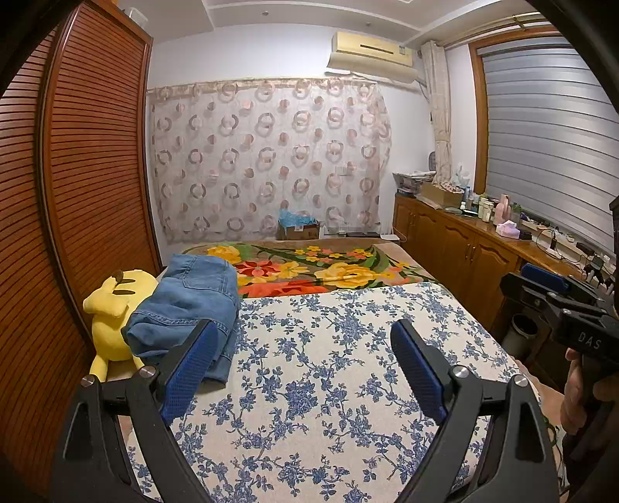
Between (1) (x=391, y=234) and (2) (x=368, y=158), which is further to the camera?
(1) (x=391, y=234)

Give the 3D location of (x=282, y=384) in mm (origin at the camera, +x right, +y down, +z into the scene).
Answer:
(-31, 184, 317)

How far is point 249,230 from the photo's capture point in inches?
83.70

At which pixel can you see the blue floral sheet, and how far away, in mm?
[328,372], 339 mm

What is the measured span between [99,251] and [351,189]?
6.479 ft

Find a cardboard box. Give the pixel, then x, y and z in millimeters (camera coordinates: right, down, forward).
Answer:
(300, 230), at (-29, -228, 1943)

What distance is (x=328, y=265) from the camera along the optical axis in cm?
127.4

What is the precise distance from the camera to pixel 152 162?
5.676 feet

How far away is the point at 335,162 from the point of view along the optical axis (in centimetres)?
200.4

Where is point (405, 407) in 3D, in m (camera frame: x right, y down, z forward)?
(0.144, 0.210, 0.268)

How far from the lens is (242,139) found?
5.954 ft

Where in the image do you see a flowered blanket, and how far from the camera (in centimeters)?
(310,271), 120.8 centimeters

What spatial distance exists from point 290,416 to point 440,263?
5.702 ft

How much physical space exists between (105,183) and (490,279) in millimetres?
2034

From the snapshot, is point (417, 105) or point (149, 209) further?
point (417, 105)

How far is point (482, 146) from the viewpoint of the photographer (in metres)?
1.380

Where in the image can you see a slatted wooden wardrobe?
[77,194]

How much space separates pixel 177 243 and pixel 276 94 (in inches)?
64.85

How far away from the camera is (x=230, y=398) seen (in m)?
0.287

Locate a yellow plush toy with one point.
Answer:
[112, 313]

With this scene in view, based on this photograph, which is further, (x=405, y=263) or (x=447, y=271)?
(x=447, y=271)

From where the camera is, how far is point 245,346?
1.264 feet
